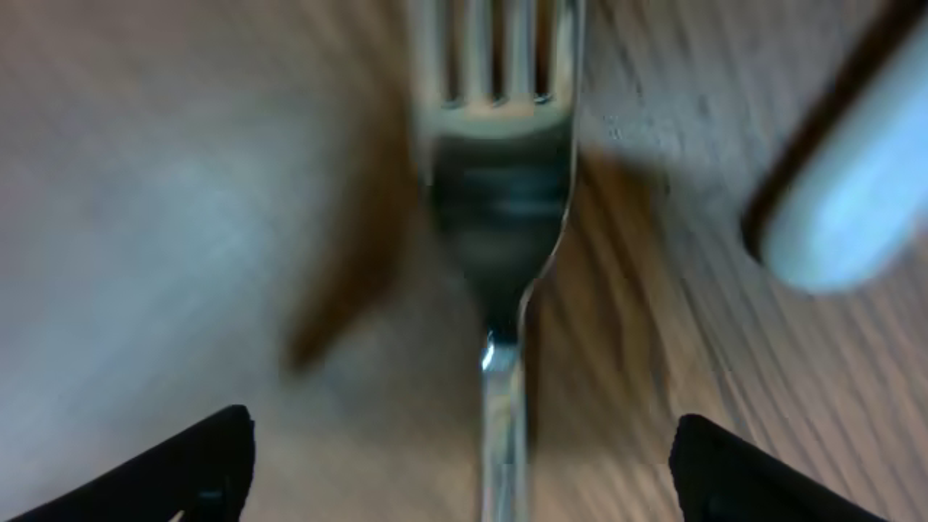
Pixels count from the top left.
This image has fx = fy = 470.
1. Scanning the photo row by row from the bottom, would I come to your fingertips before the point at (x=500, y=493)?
No.
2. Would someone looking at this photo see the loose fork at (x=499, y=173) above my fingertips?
Yes.
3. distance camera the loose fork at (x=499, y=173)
Maybe 7.5 centimetres.
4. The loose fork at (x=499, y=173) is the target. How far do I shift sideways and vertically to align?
Shift it 0.6 centimetres right and 5.2 centimetres up.
